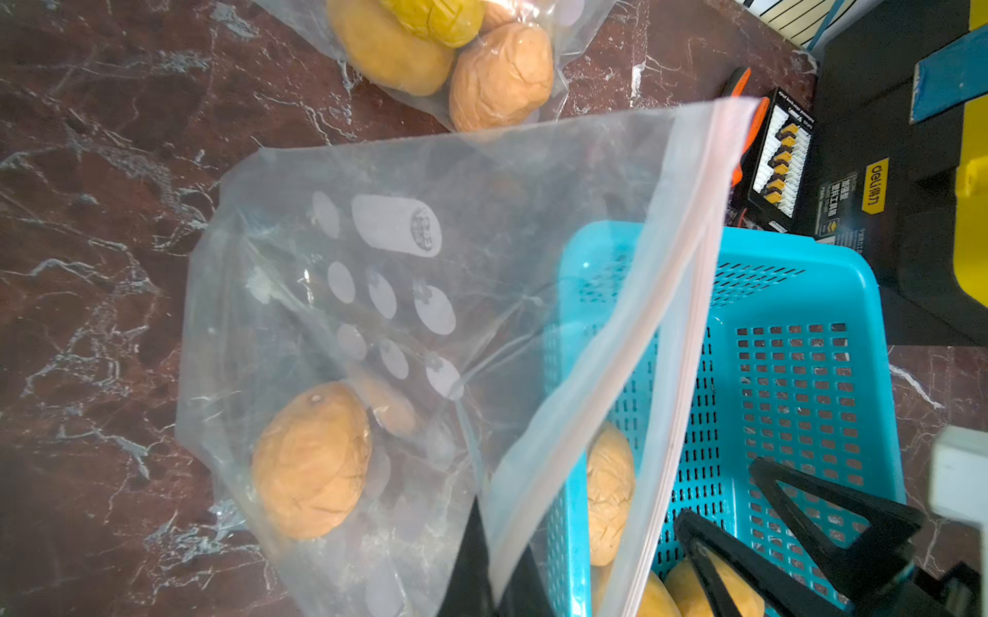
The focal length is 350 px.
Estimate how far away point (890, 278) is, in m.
0.281
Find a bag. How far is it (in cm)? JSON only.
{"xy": [471, 60], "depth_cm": 23.4}
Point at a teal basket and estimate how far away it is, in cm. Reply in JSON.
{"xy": [794, 384], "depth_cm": 29.3}
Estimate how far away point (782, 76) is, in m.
0.416
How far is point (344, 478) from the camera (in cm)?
18.3
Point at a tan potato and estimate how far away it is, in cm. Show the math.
Pixel: (314, 444)
Endpoints: (275, 416), (355, 505)
Size in pixels = sqrt((355 - 275)^2 + (505 - 416)^2) = 120 px
True size ≈ 6.3 cm
Depth = focal length * true size / size in pixels = 350 * 6.3 / 120 = 18.4 cm
